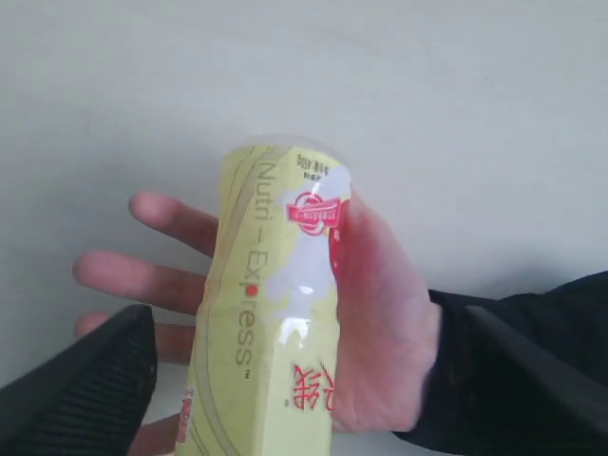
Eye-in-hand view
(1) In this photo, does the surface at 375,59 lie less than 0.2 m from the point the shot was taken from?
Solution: No
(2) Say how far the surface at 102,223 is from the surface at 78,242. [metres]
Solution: 0.017 m
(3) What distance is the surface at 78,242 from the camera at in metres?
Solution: 0.287 m
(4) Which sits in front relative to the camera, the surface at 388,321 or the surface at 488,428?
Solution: The surface at 488,428
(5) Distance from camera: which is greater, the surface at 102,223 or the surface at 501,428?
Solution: The surface at 102,223
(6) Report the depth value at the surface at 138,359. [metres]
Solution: 0.107 m
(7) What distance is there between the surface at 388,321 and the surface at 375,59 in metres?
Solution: 0.218 m
